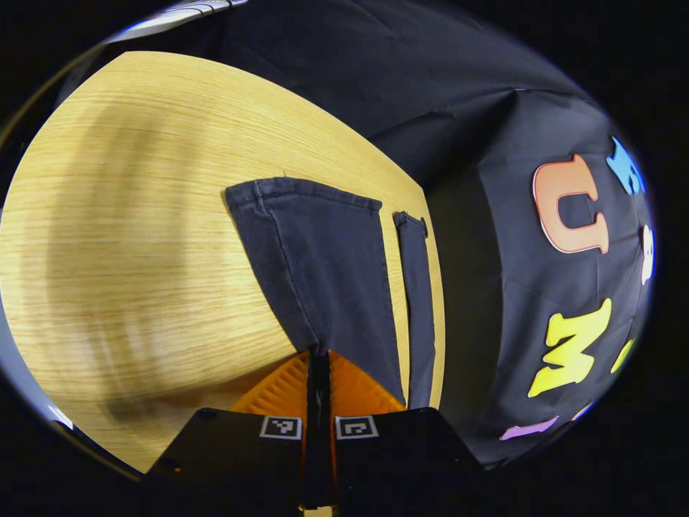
farthest of the black booth cloth at pixel [509, 301] and the cuffs at pixel [301, 192]:
the black booth cloth
the spot at pixel [481, 234] minus the spot at pixel [293, 311] depth:
14.8 inches
distance between the cuffs at pixel [301, 192] and the black booth cloth at pixel [509, 301]:
23.0 inches
camera-nearest of the spot at pixel [148, 229] and the spot at pixel [314, 253]:
the spot at pixel [148, 229]
the spot at pixel [222, 220] camera depth:
4.1 inches
Distance (the spot at pixel [148, 229], the spot at pixel [404, 364]):
12.6 inches
closest between the spot at pixel [404, 364] and the spot at pixel [509, 199]:
the spot at pixel [404, 364]
distance from the spot at pixel [293, 311] to the spot at pixel [222, 220]:
2.9 inches
